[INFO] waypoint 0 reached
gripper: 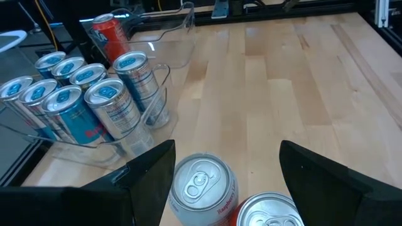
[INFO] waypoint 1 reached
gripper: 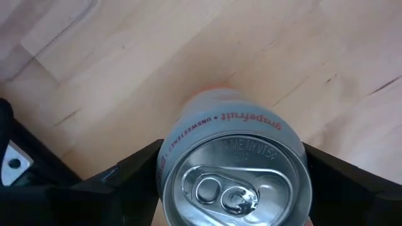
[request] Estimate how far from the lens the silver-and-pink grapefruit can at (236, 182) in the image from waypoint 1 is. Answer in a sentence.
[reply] The silver-and-pink grapefruit can at (236, 182) in the image from waypoint 1 appears at a camera distance of 76 millimeters.
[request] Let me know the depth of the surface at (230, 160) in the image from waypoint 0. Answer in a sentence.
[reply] The distance from the camera to the surface at (230, 160) in the image from waypoint 0 is 319 millimeters.
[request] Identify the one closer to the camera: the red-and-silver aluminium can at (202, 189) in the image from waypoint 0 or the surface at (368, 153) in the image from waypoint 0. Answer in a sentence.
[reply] When the red-and-silver aluminium can at (202, 189) in the image from waypoint 0 and the surface at (368, 153) in the image from waypoint 0 are compared by distance to the camera, the closer is the red-and-silver aluminium can at (202, 189) in the image from waypoint 0.
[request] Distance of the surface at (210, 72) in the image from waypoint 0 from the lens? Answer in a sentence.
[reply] In camera coordinates, the surface at (210, 72) in the image from waypoint 0 has a depth of 486 millimeters.
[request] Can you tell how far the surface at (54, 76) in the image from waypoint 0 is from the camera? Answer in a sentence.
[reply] The surface at (54, 76) in the image from waypoint 0 appears at a camera distance of 330 millimeters.
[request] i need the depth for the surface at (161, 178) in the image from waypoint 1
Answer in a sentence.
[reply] The camera sees the surface at (161, 178) in the image from waypoint 1 at a depth of 80 millimeters.
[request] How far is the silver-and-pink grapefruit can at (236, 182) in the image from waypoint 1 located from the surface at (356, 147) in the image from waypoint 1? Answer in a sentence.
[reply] The real-world distance between the silver-and-pink grapefruit can at (236, 182) in the image from waypoint 1 and the surface at (356, 147) in the image from waypoint 1 is approximately 187 millimeters.
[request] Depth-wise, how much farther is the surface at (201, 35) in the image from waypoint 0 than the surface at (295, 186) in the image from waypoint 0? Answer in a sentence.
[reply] The distance from the camera to the surface at (201, 35) in the image from waypoint 0 minus the distance to the surface at (295, 186) in the image from waypoint 0 comes out to 535 millimeters.
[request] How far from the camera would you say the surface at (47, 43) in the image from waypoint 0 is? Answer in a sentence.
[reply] Measured from the camera, the surface at (47, 43) in the image from waypoint 0 is 2818 millimeters away.
